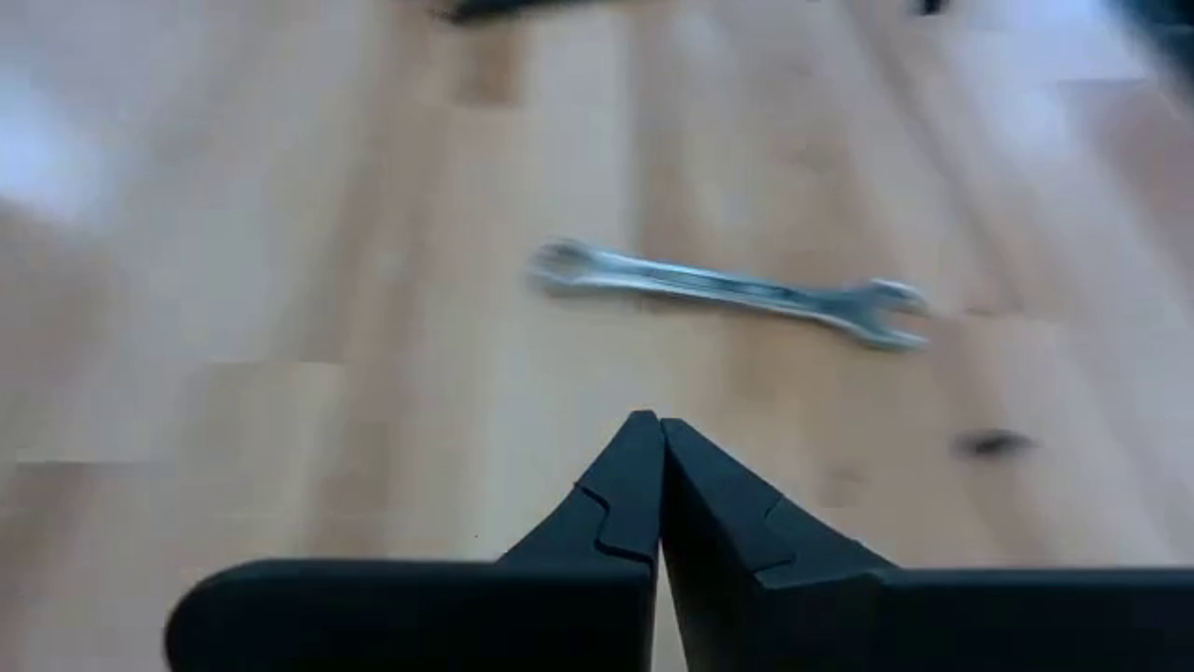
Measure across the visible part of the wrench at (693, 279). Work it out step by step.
Actual span ≈ 11.5 cm
Endpoints: (540, 252), (887, 314)
Apparent span = √((887 − 540)² + (314 − 252)²) = 352 px
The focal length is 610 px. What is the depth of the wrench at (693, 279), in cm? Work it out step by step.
Depth = focal length × actual span / apparent span = 610 × 11.5 / 352 = 19.9 cm
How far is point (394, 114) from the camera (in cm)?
25.3
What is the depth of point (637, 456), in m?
0.085
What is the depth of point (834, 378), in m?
0.178
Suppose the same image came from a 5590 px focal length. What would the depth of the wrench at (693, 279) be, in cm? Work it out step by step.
Depth = focal length × actual span / apparent span = 5590 × 11.5 / 352 = 182.6 cm
